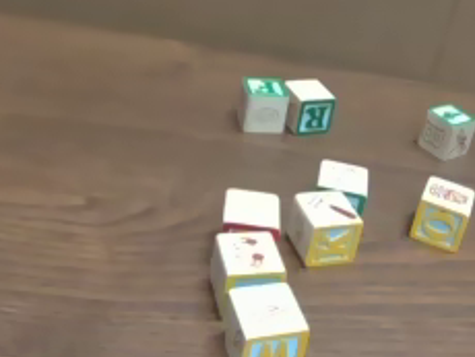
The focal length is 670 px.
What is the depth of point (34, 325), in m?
0.305
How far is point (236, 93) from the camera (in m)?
0.542
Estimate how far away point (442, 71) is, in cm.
63.6
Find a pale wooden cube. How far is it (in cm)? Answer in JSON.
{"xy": [267, 333], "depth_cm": 28.9}
